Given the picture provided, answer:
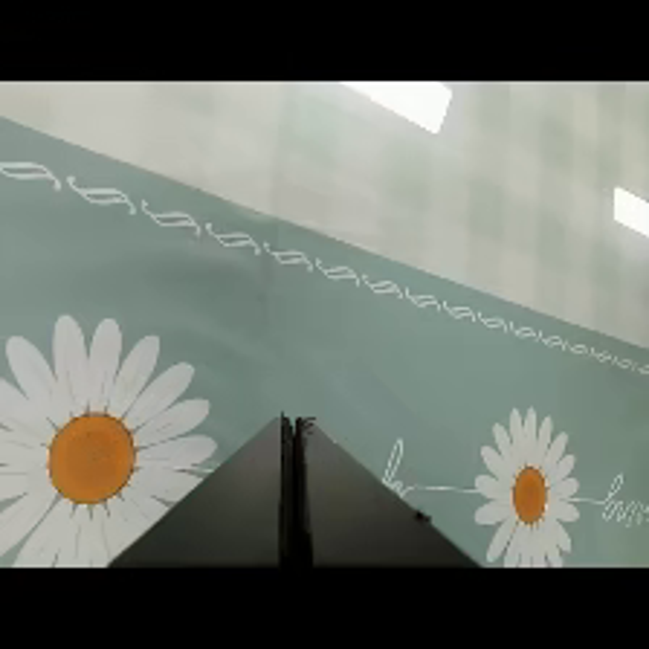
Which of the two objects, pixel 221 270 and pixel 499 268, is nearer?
pixel 221 270

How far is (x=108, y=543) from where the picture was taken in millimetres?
295

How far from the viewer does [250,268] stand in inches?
13.88

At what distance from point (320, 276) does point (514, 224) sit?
18.8cm

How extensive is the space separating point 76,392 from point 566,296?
1.256ft

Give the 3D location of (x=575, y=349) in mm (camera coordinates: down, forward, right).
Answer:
(10, 531, 208)

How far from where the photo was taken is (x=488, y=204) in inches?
18.83

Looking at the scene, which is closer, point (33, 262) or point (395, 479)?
point (33, 262)

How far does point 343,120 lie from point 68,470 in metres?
0.244

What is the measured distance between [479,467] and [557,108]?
0.961 ft

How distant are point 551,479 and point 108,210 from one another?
0.361 meters

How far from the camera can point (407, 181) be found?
1.409 ft

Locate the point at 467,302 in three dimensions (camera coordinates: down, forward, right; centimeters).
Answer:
(-2.2, 45.6, 10.8)

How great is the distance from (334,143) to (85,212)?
157mm

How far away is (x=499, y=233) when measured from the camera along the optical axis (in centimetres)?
48.4

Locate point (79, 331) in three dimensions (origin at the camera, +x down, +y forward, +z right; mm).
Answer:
(-2, 295, -94)

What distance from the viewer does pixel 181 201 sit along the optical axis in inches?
13.03

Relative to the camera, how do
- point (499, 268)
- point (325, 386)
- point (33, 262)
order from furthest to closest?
point (499, 268), point (325, 386), point (33, 262)

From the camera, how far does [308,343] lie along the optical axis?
0.371 meters

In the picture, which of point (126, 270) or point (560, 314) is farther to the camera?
point (560, 314)

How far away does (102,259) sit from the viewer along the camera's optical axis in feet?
0.999

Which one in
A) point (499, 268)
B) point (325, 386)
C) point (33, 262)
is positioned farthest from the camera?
point (499, 268)

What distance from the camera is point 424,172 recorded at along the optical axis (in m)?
0.440
